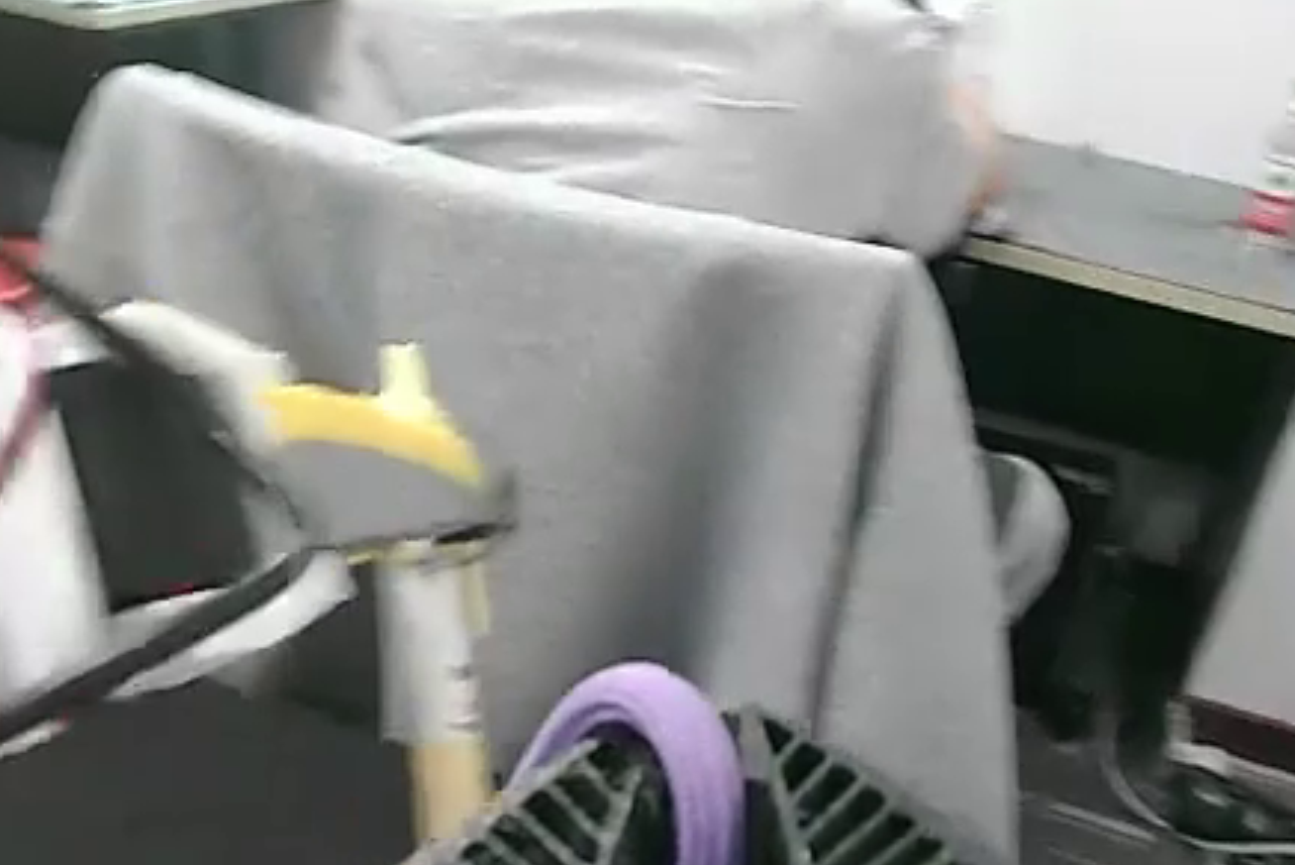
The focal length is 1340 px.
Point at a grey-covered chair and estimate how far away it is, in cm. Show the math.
Position in the image: (604, 417)
Endpoints: (487, 715), (613, 201)
Apparent size = sqrt((613 - 487)^2 + (715 - 201)^2) = 529 px
Real size ≈ 29.0 cm
Distance from the camera = focal length * real size / apparent size = 1340 * 29.0 / 529 = 73.5 cm
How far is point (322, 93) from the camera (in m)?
1.952
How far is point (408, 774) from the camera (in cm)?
61.0
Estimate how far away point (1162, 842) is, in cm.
178.1
